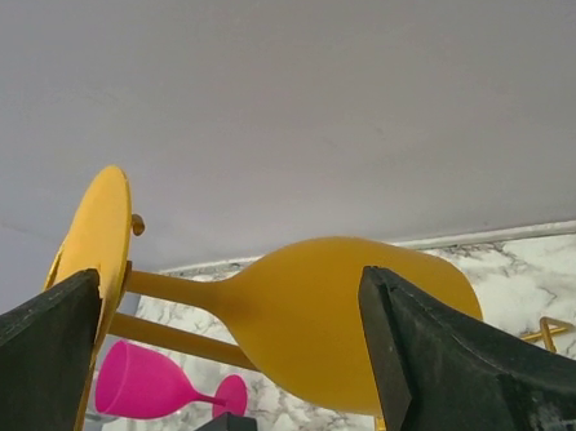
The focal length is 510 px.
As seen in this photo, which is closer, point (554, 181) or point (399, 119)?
point (399, 119)

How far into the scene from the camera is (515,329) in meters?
0.405

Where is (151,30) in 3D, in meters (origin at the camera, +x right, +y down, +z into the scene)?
(-0.084, -0.114, 0.305)

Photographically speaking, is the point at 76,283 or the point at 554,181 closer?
the point at 76,283

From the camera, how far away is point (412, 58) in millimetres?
283

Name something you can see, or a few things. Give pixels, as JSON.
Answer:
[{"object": "yellow wine glass", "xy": [315, 314]}]

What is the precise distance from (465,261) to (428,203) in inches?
2.58

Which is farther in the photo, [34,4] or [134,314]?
[134,314]

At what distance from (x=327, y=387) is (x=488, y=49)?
19.0cm

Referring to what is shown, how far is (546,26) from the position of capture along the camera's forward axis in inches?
9.59

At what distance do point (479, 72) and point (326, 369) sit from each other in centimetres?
19.0

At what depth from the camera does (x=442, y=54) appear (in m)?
0.275

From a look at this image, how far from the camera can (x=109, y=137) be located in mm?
468

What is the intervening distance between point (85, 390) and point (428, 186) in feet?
1.123

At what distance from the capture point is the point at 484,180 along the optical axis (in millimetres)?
391

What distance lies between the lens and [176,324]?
2.776 feet

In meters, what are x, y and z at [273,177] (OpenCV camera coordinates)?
(-0.014, -0.035, 0.472)

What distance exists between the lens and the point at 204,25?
292 millimetres
